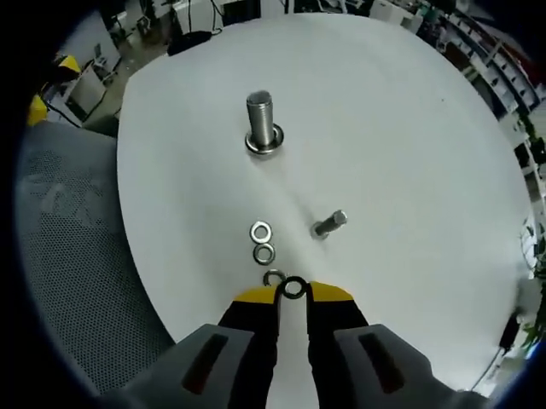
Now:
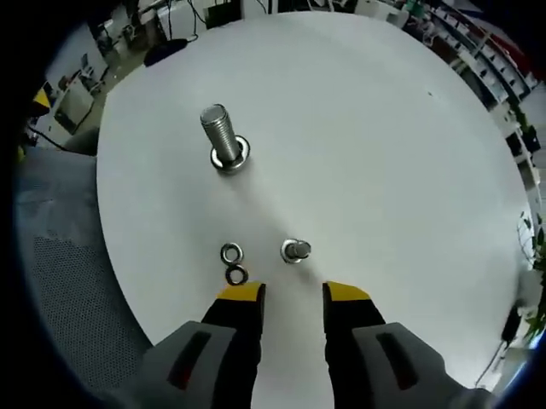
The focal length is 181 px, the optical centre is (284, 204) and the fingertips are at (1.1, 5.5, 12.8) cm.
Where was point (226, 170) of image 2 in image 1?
[259, 154]
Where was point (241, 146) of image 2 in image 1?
[275, 133]
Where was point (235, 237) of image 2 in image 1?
[264, 217]
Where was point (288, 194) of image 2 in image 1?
[316, 180]
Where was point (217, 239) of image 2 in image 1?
[247, 218]
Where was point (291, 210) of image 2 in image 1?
[318, 195]
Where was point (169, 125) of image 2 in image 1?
[198, 111]
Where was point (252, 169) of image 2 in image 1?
[283, 156]
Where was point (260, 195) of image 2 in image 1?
[290, 180]
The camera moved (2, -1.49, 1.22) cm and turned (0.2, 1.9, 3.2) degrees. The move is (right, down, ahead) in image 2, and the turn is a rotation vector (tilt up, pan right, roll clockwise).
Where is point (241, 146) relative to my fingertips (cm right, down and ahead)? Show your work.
In image 1: (275, 133)
Lens distortion: small
Corrected for the turn = (275, 133) rotated by (-0.2, -1.9, -3.2) degrees = (265, 134)
Shift in x = 265 - 241 = 24 px
Pixels from centre = 265 - 284 = -19 px
Depth = (focal length * move right - pixels from centre * move ahead) / shift = (181 * 2 - (-19) * 1.22) / 24 = (362 - (-23.18)) / 24 = 385.18 / 24 = 16.0 cm
Right of the camera ~ -4.0 cm
Down from the camera ~ -5.5 cm
From the fingertips = (right, down, depth) - fingertips = (-4.0, -5.5, 16.0) - (1.1, 5.5, 12.8) = (-5.1, -11.0, 3.2) cm
Between the fingers? no
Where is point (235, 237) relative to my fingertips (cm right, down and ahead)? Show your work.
In image 1: (264, 217)
Lens distortion: too large to triangulate
Depth ~ 14.8 cm
Right of the camera ~ -4.2 cm
Down from the camera ~ 2.8 cm
From the fingertips = (right, down, depth) - fingertips = (-4.2, 2.8, 14.8) - (1.1, 5.5, 12.8) = (-5.3, -2.7, 2.0) cm
Between the fingers? no
